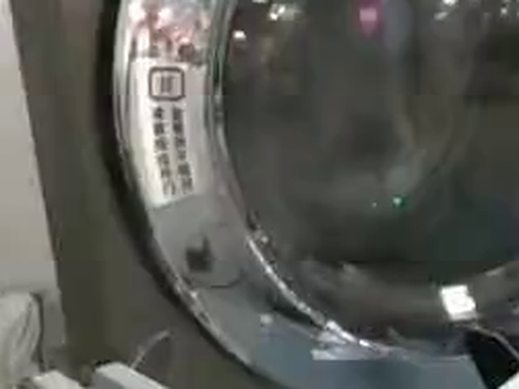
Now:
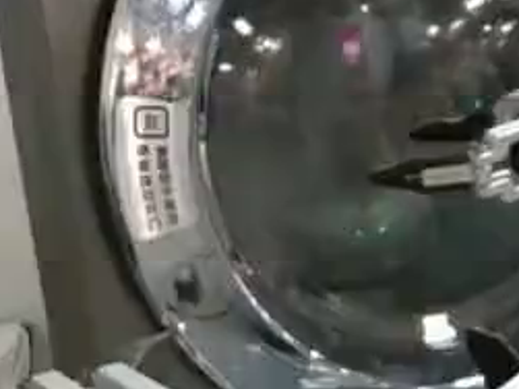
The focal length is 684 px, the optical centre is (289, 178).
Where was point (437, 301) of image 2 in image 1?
[455, 272]
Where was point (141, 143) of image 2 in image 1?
[156, 106]
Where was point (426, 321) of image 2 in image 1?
[445, 293]
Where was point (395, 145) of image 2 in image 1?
[411, 116]
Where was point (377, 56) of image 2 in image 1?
[394, 25]
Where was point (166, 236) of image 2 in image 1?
[180, 203]
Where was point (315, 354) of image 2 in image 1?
[331, 325]
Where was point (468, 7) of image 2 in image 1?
out of view
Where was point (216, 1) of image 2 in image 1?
out of view
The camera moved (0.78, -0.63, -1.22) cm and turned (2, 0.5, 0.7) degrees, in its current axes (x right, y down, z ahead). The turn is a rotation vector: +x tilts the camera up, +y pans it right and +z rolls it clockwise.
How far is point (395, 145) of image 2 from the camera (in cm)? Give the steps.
Match in image 1: (411, 116)
Lens distortion: small
Without the rotation = (411, 116) rotated by (-2, -0.5, -0.7) degrees = (404, 139)
Disparity in x = 404 − 395 = 9 px, too small to triangulate
Estimated depth ≈ 57.8 cm
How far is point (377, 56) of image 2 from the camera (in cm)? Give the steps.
Match in image 1: (394, 25)
Lens distortion: small
Without the rotation = (394, 25) rotated by (-2, -0.5, -0.7) degrees = (385, 49)
Disparity in x = 385 − 377 = 8 px, too small to triangulate
Estimated depth ≈ 56.6 cm
